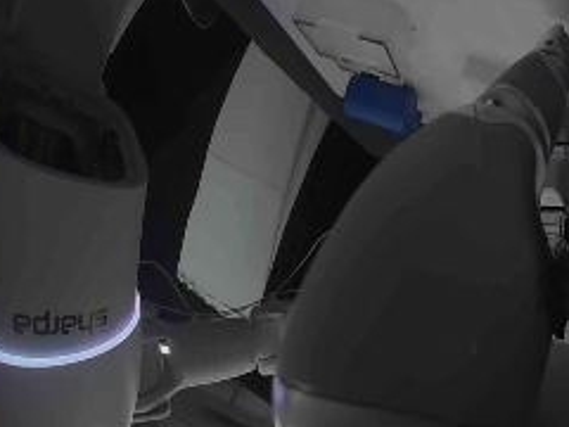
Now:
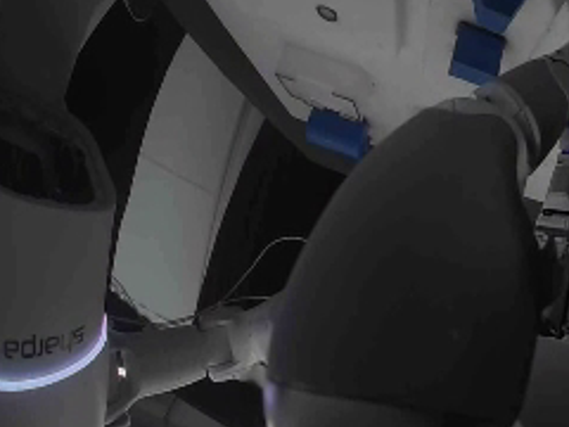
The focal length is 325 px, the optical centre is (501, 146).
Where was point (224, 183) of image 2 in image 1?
[291, 183]
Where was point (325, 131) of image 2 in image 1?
[366, 103]
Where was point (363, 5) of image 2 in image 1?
out of view
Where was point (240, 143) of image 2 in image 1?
[308, 144]
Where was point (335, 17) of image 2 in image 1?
out of view
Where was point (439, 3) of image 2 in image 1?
out of view
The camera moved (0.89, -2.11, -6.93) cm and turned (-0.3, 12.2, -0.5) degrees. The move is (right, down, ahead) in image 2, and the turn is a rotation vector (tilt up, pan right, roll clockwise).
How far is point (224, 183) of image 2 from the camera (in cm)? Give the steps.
In image 1: (291, 183)
Lens distortion: too large to triangulate
Depth ≈ 169.1 cm
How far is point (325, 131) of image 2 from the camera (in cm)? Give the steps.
In image 1: (366, 103)
Lens distortion: too large to triangulate
Depth ≈ 30.2 cm
